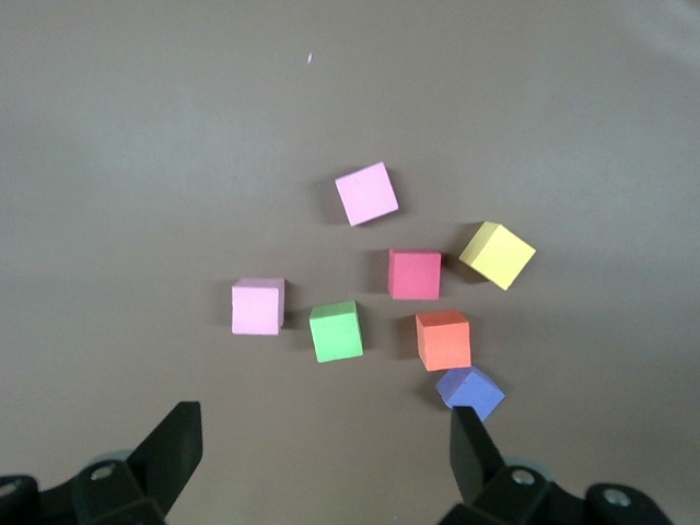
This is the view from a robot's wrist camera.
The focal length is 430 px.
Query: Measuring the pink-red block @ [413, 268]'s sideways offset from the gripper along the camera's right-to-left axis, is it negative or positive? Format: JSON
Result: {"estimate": "negative"}
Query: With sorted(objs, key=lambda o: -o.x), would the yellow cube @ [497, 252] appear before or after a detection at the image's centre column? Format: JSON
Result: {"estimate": "before"}
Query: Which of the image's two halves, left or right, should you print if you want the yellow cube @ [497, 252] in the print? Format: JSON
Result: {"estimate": "right"}
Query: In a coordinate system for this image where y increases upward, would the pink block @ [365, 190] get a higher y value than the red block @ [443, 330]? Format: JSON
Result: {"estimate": "yes"}
